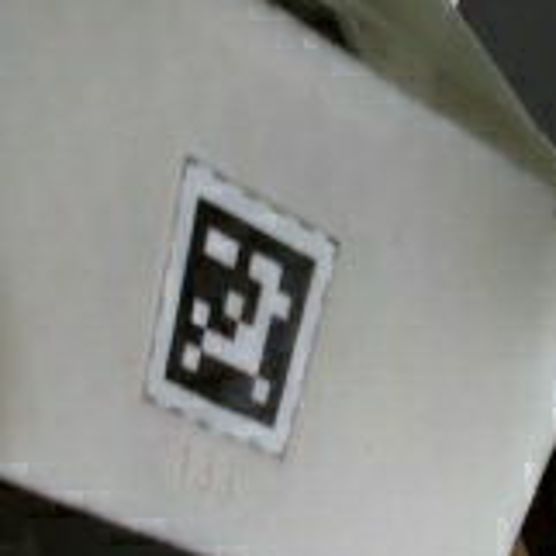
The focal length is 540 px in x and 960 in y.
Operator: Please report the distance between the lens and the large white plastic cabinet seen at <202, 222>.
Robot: I'd say 3.3 inches.
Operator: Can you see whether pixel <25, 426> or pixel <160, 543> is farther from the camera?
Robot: Pixel <160, 543> is further away.
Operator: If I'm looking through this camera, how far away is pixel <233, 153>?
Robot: About 3.2 inches from the camera.
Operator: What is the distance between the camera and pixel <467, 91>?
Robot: That's 4.0 inches.
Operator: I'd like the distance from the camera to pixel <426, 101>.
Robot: Roughly 3.2 inches.
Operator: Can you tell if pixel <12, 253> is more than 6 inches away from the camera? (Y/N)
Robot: N
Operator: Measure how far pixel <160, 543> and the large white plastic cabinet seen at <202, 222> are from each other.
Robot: Around 10.6 inches.
